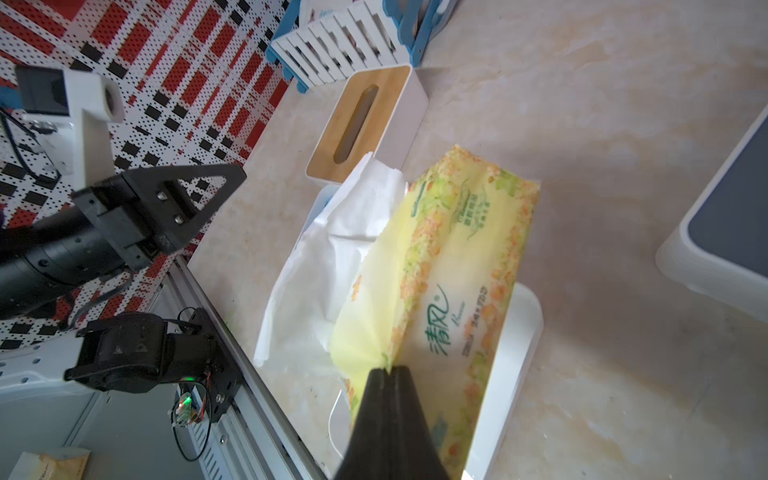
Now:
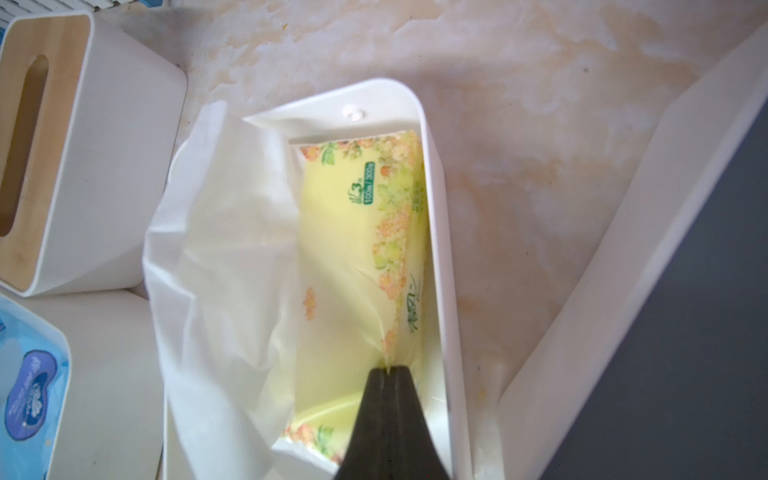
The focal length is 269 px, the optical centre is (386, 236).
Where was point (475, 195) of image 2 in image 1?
[635, 143]
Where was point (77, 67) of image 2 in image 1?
[399, 87]
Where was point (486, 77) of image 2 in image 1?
[642, 85]
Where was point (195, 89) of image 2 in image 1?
[434, 105]
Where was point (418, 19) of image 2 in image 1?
[594, 61]
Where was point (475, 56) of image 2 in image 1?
[634, 76]
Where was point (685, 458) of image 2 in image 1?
out of view
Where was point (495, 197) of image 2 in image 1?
[650, 143]
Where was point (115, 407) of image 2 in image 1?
hidden
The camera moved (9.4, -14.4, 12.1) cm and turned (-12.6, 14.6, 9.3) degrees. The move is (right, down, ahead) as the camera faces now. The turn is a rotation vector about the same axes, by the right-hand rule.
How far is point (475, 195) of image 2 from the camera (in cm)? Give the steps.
In image 1: (635, 143)
Lens distortion: small
With the camera's turn undone = (635, 143) rotated by (12.6, -14.6, -9.3) degrees = (529, 61)
Shift in y = 61 - 195 = -134 px
Pixels from centre = 61 - 236 = -175 px
Depth = (focal length * move down - pixels from centre * move ahead) / shift = (269 * (-14.4) - (-175) * 12.1) / (-134) = (-3873.6 - (-2117.5)) / (-134) = -1756.1 / (-134) = 13.1 cm
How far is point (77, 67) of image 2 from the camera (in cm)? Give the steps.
In image 1: (399, 87)
Lens distortion: small, but non-square pixels can throw off triangulation
Depth by eye ~ 16.7 cm
